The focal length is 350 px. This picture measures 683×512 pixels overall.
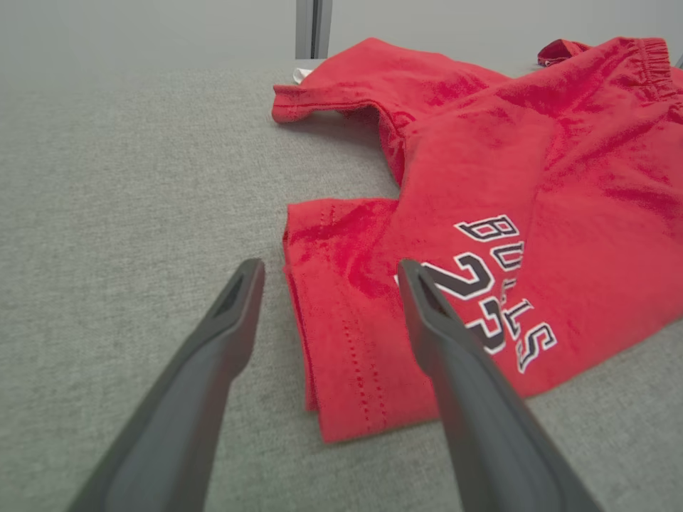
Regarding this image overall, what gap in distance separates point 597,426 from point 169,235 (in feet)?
0.639

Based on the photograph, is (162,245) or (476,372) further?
(162,245)

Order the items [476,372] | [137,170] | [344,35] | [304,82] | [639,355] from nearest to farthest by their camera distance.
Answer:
[476,372], [639,355], [137,170], [304,82], [344,35]

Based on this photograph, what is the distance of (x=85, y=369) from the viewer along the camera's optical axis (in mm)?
120

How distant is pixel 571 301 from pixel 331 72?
0.631 feet

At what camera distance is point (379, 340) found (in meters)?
0.122

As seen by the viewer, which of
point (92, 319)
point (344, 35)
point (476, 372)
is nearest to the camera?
point (476, 372)

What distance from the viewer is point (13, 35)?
0.479 m

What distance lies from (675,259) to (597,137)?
0.082m

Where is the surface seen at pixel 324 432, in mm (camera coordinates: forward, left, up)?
(109, 5, -55)

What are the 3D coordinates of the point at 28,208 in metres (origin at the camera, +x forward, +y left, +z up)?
(0.163, 0.151, 0.023)

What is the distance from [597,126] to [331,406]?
0.222 m

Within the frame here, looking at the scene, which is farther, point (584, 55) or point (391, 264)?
point (584, 55)

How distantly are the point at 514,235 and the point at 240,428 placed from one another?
12.9 cm

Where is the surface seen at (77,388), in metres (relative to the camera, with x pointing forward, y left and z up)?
(0.117, 0.089, -0.045)

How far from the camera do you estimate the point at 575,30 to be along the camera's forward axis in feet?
2.458

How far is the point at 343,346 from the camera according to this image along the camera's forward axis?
119 millimetres

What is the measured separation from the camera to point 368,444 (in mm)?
120

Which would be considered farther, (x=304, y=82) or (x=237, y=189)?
(x=304, y=82)

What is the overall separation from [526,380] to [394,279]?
0.060 meters

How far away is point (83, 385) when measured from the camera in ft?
0.385

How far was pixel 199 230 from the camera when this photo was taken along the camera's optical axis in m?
0.165

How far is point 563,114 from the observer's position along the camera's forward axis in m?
0.218
